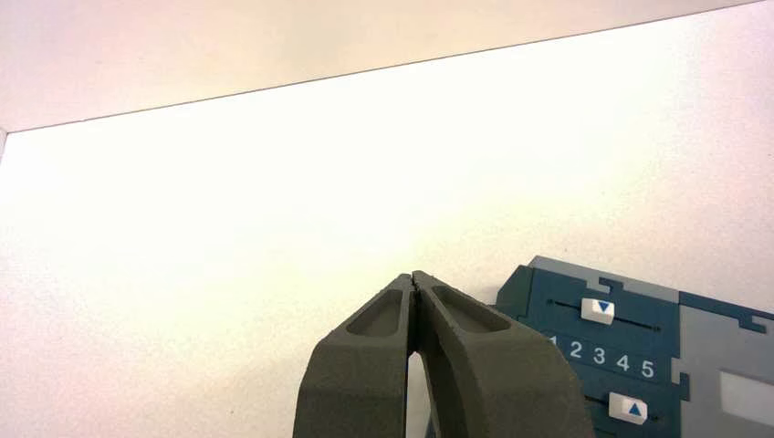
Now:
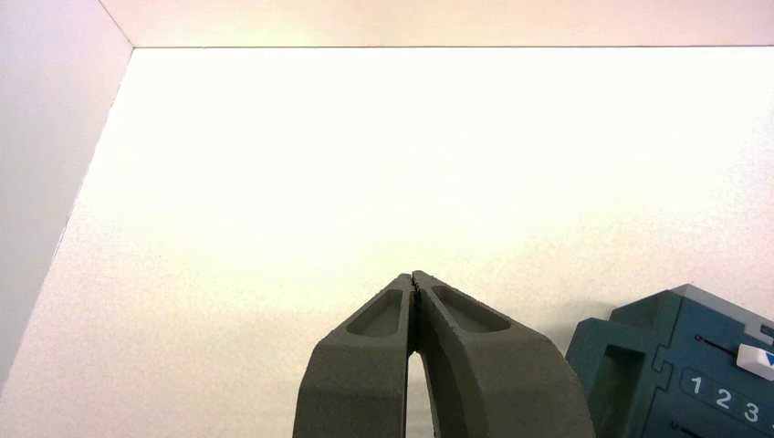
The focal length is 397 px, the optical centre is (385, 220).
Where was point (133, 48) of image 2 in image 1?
[7, 134]
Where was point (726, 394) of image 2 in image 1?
[577, 345]
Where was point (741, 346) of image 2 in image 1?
[583, 300]
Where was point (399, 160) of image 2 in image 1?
[290, 193]
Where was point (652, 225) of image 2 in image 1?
[525, 208]
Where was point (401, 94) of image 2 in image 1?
[285, 131]
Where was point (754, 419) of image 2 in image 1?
[602, 361]
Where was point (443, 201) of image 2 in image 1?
[336, 223]
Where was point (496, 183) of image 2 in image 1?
[382, 198]
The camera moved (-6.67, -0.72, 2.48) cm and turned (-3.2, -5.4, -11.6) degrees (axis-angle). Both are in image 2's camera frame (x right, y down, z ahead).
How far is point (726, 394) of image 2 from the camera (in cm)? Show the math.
Match in image 1: (577, 345)
Lens distortion: small
Corrected for the turn = (577, 345) rotated by (3.2, 5.4, 11.6) degrees = (593, 367)
Disparity in x = 593 - 726 = -133 px
Pixels from centre = 593 - 385 = 208 px
Depth = (focal length × move right - pixels from centre × move ahead) / disparity = (397 × (-6.67) - 208 × 2.48) / (-133) = (-2647.99 - 515.84) / (-133) = -3163.83 / (-133) = 23.8 cm
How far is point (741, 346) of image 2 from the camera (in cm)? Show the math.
Match in image 1: (583, 300)
Lens distortion: small
Corrected for the turn = (583, 300) rotated by (3.2, 5.4, 11.6) degrees = (610, 324)
Disparity in x = 610 - 741 = -131 px
Pixels from centre = 610 - 385 = 225 px
Depth = (focal length × move right - pixels from centre × move ahead) / disparity = (397 × (-6.67) - 225 × 2.48) / (-131) = (-2647.99 - 558) / (-131) = -3205.99 / (-131) = 24.5 cm
